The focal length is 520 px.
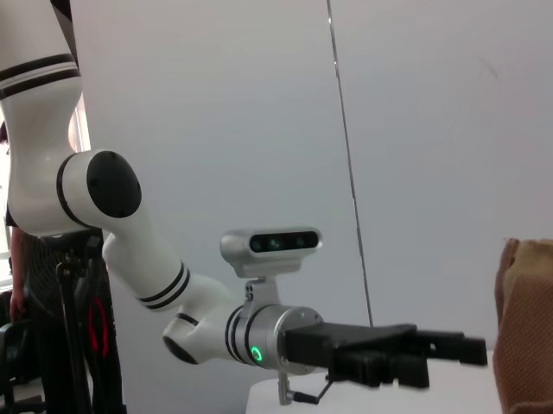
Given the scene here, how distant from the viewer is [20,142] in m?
0.47

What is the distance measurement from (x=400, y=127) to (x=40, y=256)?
113.6 cm

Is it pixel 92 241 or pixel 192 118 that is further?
pixel 92 241

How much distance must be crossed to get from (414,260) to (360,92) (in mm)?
284

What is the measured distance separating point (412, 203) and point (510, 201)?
0.484 ft

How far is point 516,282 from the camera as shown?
27.6cm

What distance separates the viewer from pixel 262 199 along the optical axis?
86.4 centimetres

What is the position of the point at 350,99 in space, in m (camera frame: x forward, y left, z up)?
(0.837, -0.109, 0.174)

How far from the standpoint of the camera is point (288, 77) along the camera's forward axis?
84.5cm

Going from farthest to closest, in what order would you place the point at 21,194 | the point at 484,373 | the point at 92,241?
the point at 92,241
the point at 484,373
the point at 21,194

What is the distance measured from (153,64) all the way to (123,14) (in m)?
0.10

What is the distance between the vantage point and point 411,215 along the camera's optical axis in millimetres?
841

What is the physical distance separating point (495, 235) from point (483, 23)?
1.071 feet

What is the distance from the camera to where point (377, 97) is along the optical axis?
832mm

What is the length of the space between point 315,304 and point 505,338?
0.61 metres

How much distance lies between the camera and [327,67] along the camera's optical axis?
83.7 cm

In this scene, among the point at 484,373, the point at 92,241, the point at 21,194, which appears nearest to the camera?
the point at 21,194

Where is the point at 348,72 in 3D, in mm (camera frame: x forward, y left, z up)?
(834, -105, 216)

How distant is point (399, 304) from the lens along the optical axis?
2.797 ft

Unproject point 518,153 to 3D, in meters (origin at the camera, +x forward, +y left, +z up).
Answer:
(0.816, -0.364, 0.085)

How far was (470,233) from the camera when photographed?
2.732 feet

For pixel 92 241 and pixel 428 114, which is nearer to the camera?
pixel 428 114

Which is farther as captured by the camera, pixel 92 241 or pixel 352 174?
pixel 92 241
